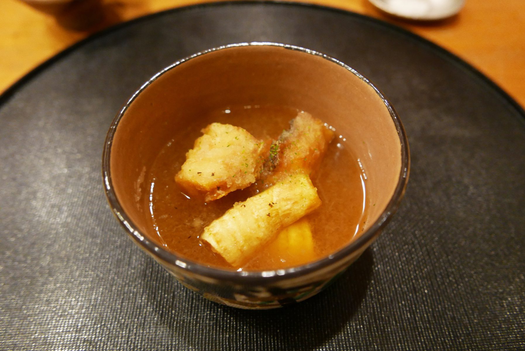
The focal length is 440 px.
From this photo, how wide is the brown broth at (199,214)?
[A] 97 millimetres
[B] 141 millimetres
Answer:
A
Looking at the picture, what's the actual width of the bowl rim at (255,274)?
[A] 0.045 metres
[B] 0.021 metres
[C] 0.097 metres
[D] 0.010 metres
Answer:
C
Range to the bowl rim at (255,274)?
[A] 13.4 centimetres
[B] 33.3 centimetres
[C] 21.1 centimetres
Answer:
A
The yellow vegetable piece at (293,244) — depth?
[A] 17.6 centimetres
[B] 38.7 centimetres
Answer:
A
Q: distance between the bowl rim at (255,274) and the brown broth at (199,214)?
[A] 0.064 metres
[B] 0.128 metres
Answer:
A
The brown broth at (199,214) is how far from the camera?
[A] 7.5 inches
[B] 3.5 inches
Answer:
A
